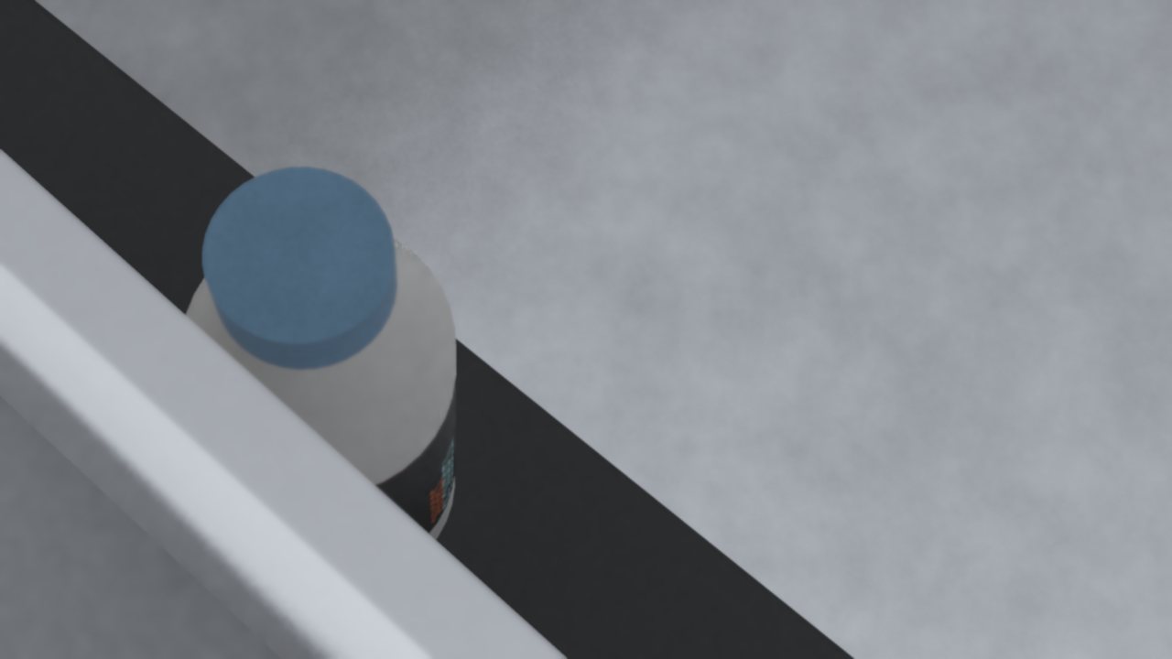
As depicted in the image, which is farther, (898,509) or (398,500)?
(898,509)

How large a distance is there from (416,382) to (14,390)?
9.7 cm

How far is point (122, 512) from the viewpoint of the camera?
1.292 feet

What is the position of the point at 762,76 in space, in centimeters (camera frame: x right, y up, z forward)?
(13.4, 19.2, 129.3)

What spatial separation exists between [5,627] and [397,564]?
0.239 meters

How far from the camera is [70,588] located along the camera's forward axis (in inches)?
15.24

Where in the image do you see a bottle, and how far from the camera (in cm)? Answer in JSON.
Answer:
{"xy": [338, 329], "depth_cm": 26.4}

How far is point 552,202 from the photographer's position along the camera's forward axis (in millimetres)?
1245

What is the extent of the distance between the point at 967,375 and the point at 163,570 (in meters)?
0.913

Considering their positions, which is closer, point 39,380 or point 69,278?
point 69,278

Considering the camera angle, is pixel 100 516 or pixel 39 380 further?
pixel 100 516

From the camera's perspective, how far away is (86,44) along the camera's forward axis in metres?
0.438

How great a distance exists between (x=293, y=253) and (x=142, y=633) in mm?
152

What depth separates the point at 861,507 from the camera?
1185 millimetres

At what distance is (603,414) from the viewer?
1194mm

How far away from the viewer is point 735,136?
127.4 centimetres

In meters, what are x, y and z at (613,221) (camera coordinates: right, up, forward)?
(0.020, 0.079, 1.244)

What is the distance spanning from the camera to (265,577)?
246 mm
